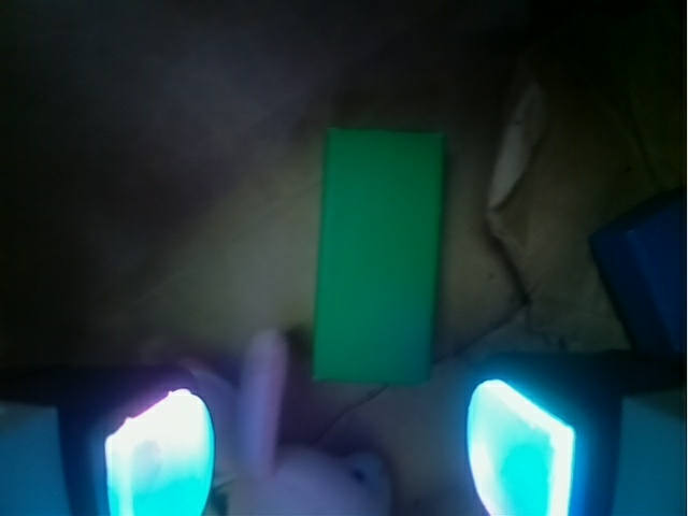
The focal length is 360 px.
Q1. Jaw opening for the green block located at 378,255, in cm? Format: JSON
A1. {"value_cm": 2.6}

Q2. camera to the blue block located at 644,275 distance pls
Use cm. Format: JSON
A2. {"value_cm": 7.3}

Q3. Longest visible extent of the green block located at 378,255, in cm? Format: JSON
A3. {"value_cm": 5.5}

